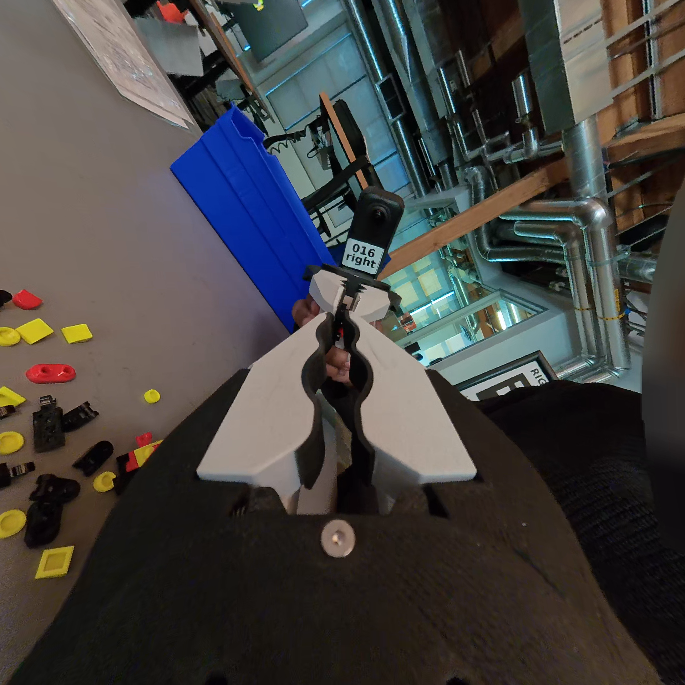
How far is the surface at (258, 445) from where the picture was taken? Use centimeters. ~7.0 cm.
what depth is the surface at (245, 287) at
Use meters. ~0.373 m.
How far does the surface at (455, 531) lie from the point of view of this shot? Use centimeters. ~5.1 cm.
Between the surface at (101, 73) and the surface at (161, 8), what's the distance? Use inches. ~244.3 in.
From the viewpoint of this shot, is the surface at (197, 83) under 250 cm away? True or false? False.
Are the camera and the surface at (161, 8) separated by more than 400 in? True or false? False.
